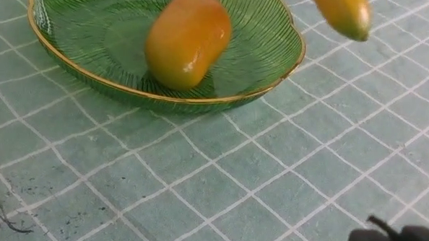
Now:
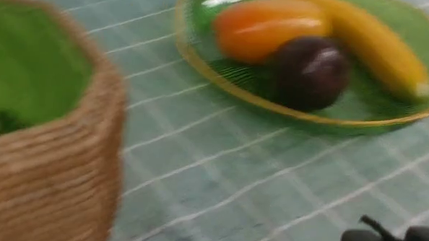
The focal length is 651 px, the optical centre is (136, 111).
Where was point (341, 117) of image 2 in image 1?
[188, 96]
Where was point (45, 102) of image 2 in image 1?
out of view
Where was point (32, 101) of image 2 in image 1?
out of view
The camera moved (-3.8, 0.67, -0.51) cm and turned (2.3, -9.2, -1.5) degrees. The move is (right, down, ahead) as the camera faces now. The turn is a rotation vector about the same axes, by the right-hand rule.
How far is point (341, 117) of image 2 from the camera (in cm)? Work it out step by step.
Same point in image 1: (188, 96)
Lens distortion: small
Corrected for the turn = (188, 96) rotated by (-2.3, 9.2, 1.5) degrees = (296, 125)
Shift in x = 296 − 341 = -45 px
Pixels from centre = 296 − 136 = 160 px
Depth = (focal length × move right − pixels from centre × move ahead) ÷ shift = (651 × (-3.8) − 160 × (-0.51)) ÷ (-45) = (-2473.8 − (-81.6)) ÷ (-45) = -2392.2 ÷ (-45) = 53.2 cm
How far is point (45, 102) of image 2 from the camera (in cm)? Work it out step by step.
Same point in image 1: out of view, so can't triangulate
Estimated depth ≈ 46.1 cm
